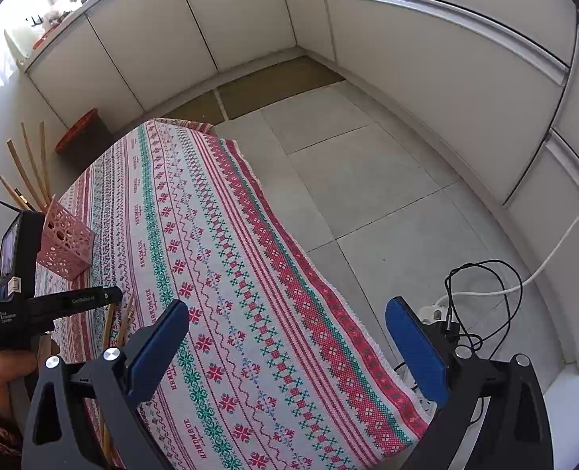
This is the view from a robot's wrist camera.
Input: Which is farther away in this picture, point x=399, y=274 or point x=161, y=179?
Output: Point x=399, y=274
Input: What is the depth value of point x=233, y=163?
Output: Approximately 31.8cm
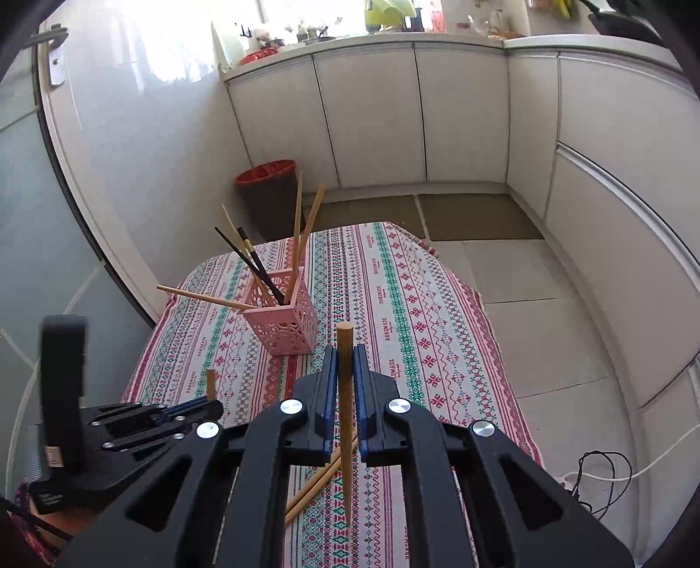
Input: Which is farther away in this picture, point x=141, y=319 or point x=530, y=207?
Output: Point x=530, y=207
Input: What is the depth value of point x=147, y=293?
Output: Approximately 47.6cm
